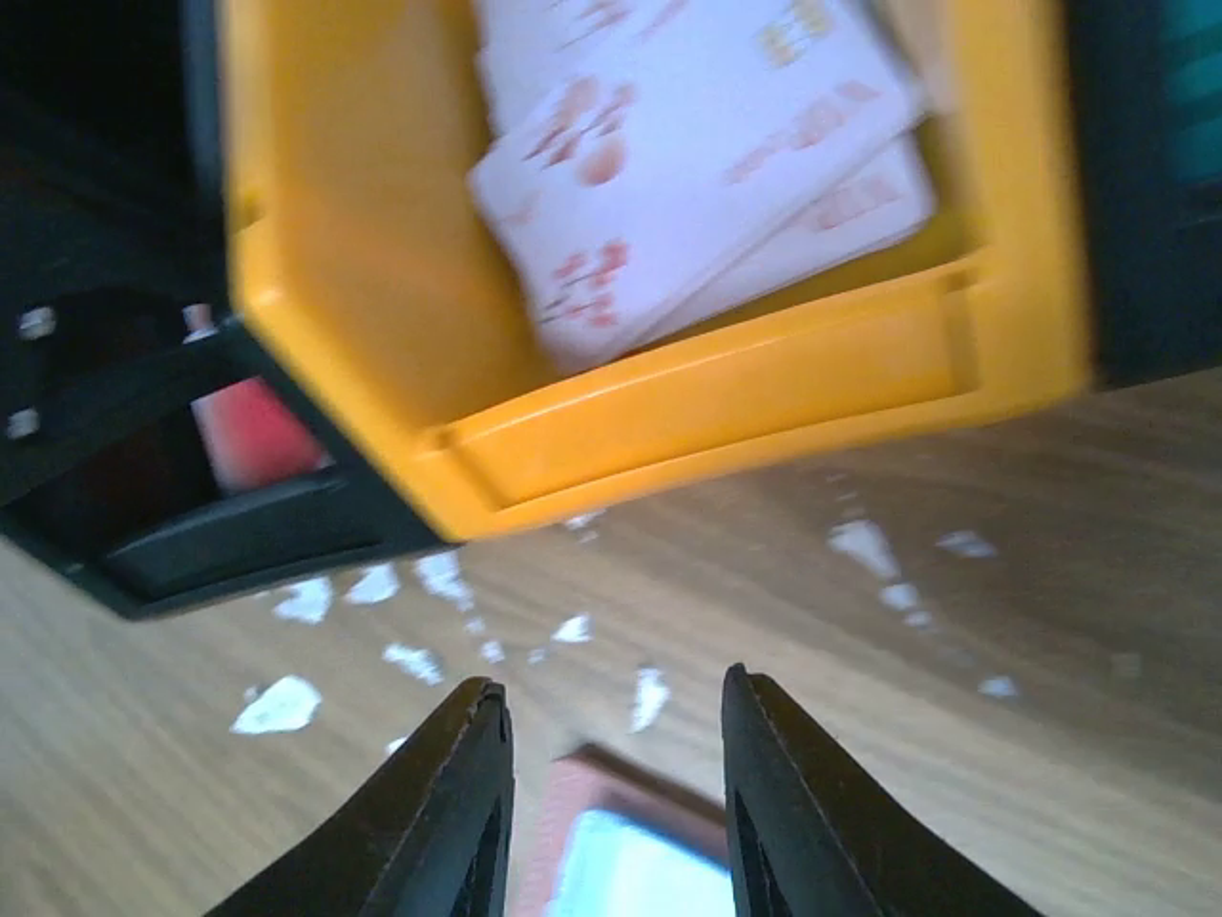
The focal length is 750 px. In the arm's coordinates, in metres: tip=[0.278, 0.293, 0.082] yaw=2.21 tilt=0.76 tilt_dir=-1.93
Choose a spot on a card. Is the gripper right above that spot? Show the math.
Card: at (711, 123)
Where the gripper would land: (773, 663)
Error right in the picture ≈ 0.001 m
Error up in the picture ≈ 0.108 m
Picture right, in the arm's axes = (cos(yaw), sin(yaw)) = (cos(2.21), sin(2.21)) = (-0.597, 0.803)
Picture up, in the arm's axes = (-sin(yaw), cos(yaw)) = (-0.803, -0.597)
Move = error right × picture right + error up × picture up = 0.001 × (-0.597, 0.803) + 0.108 × (-0.803, -0.597) = (-0.087, -0.064) m
Target = tip + move = (0.278, 0.293) + (-0.087, -0.064) = (0.191, 0.229) m
Distance to move = √((-0.087)² + (-0.064)²) = 0.108 m
Lined up (within 0.02 m)? 0.108 ≥ 0.02, so no
